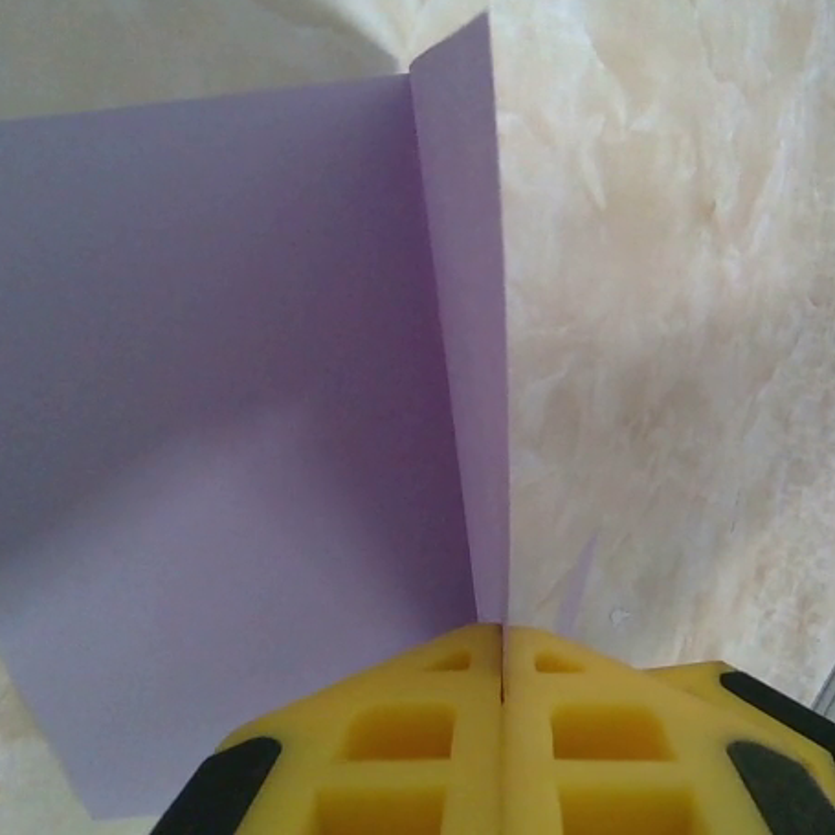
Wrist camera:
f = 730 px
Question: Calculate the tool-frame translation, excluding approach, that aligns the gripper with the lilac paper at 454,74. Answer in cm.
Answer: It's 1.0 cm left and 6.7 cm up in the gripper's frame.

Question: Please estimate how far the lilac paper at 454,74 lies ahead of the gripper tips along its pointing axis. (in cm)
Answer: About 9.1 cm.

